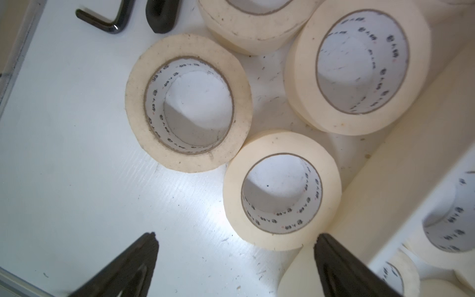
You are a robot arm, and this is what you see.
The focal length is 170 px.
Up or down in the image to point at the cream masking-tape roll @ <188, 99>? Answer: up
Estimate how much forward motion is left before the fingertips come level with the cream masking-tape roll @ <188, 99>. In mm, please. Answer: 124
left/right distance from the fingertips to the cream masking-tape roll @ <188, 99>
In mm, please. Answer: left: 53
